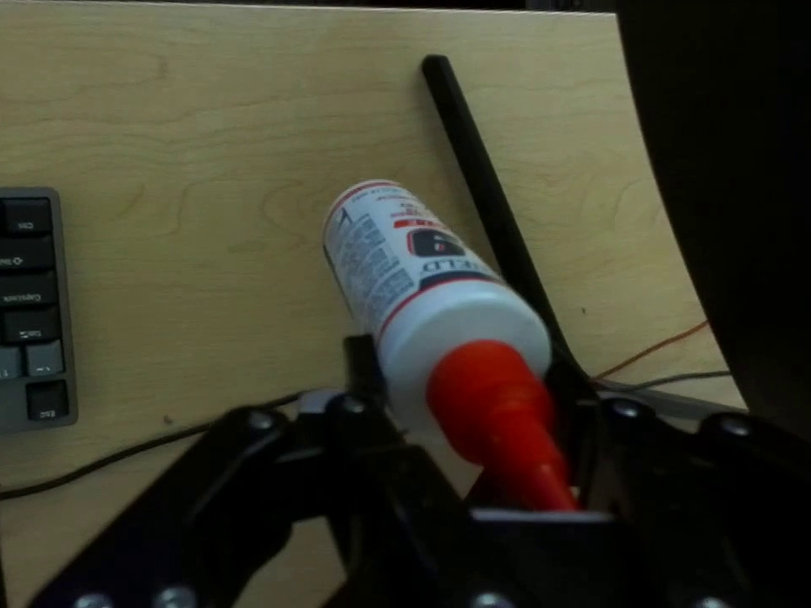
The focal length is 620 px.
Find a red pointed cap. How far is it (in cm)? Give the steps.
Pixel: (489, 399)
Endpoints: (467, 459), (552, 406)
Span in the image = sqrt((552 - 467)**2 + (459 - 406)**2) = 100 px
Real span ~ 2.3 cm
Depth = focal length * real span / span in the image = 620 * 2.3 / 100 = 14.3 cm
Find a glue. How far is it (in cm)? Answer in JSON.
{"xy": [459, 332], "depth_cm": 14.4}
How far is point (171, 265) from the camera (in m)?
0.381
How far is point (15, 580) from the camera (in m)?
0.365
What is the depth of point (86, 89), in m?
0.353
